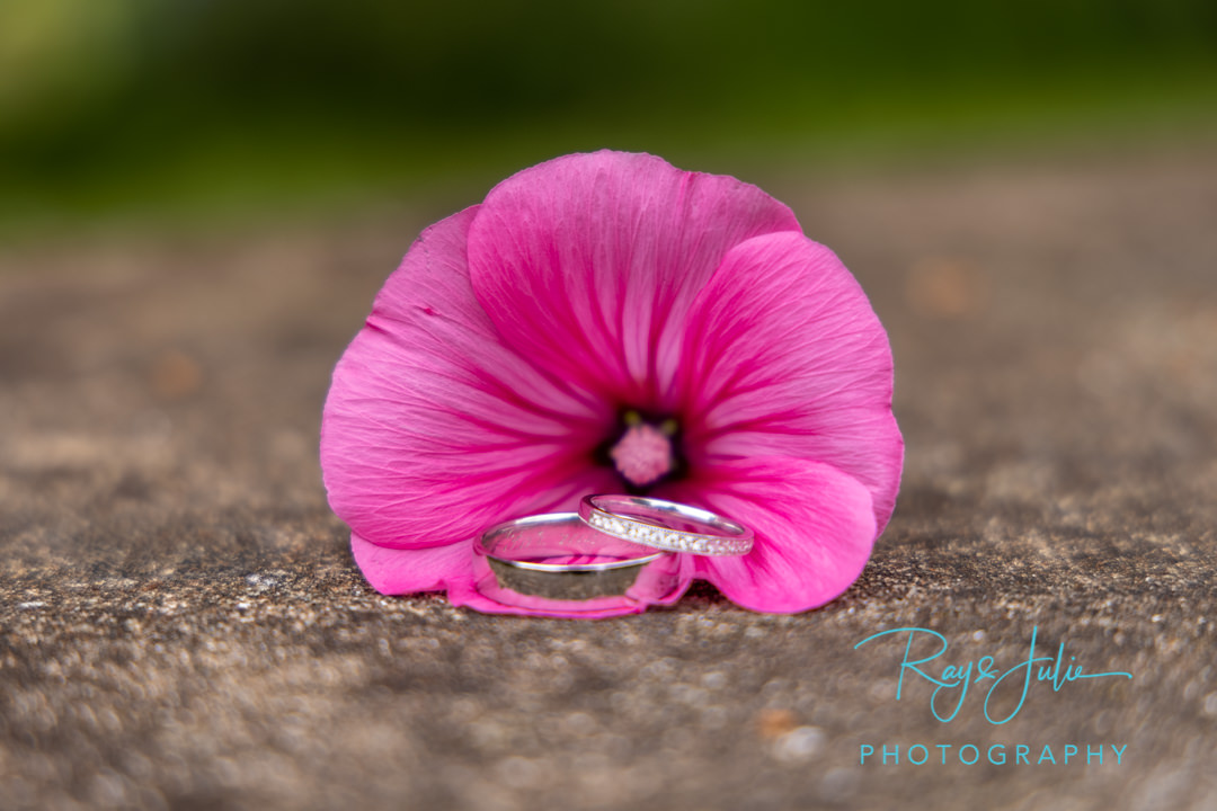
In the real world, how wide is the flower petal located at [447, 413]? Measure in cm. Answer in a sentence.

The span of the flower petal located at [447, 413] from edge to edge is 3.3cm.

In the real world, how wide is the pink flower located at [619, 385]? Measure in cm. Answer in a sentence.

The span of the pink flower located at [619, 385] from edge to edge is 6.4cm.

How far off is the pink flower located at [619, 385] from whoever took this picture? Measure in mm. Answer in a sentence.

From the lens, the pink flower located at [619, 385] is about 201mm away.

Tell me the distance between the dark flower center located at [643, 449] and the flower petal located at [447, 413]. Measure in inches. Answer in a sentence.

The vector from the dark flower center located at [643, 449] to the flower petal located at [447, 413] has a length of 0.9in.

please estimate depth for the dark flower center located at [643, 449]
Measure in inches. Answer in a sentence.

The distance between the lens and the dark flower center located at [643, 449] is 7.9in.

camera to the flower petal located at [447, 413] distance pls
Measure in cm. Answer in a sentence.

Looking through the camera, the flower petal located at [447, 413] is about 19.5cm away.

